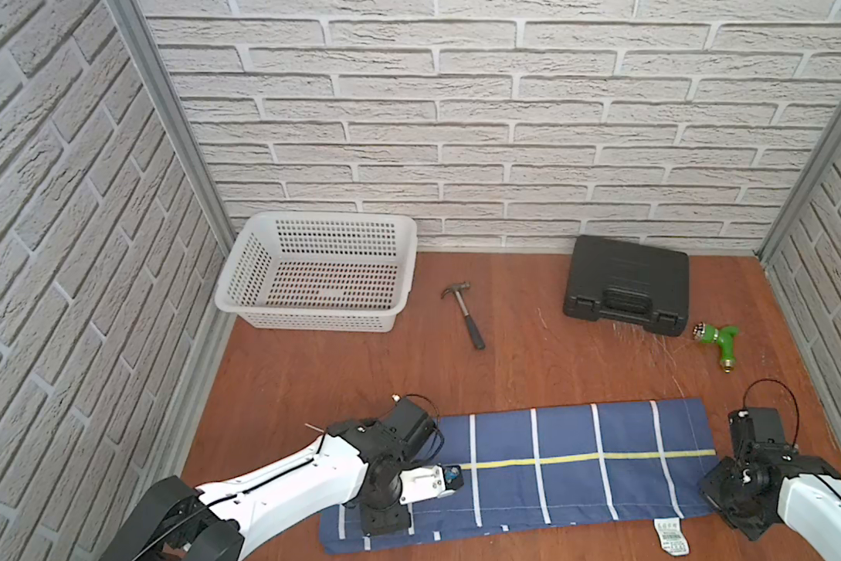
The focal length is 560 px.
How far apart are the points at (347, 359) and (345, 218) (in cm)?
30.6
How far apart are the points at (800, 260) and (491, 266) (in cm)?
64.1
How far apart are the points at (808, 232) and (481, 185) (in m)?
0.671
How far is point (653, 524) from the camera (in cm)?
86.3
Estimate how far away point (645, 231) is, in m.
1.233
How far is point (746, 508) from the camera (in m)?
0.729
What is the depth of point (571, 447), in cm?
93.1
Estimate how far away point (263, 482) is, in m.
0.510
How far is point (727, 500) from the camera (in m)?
0.769
